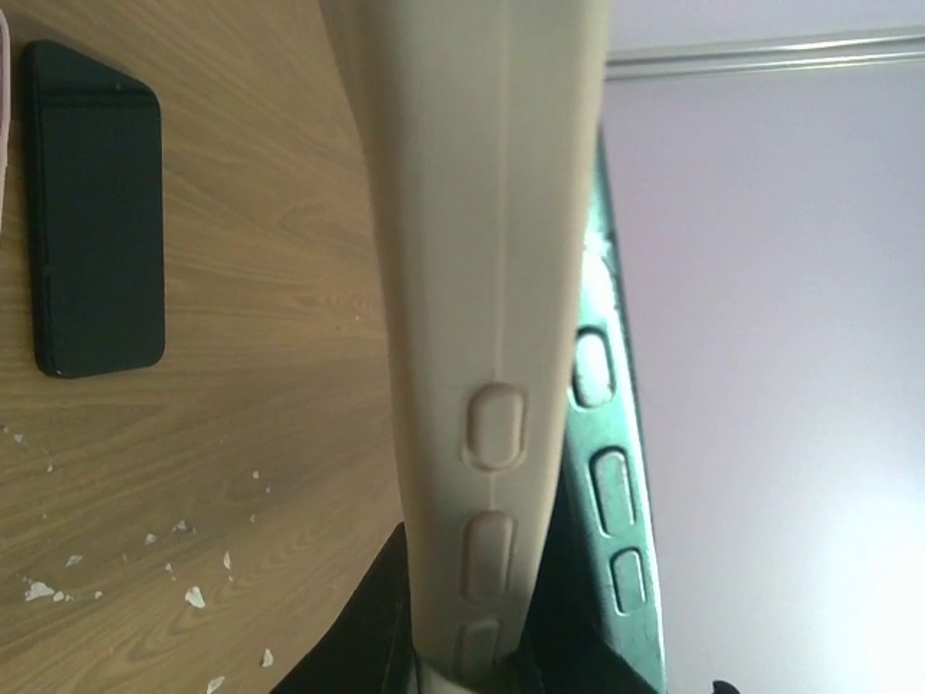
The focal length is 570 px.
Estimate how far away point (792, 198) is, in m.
0.704
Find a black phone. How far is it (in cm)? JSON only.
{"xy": [91, 119], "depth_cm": 26.0}
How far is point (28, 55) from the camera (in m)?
0.233
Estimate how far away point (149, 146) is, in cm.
29.4
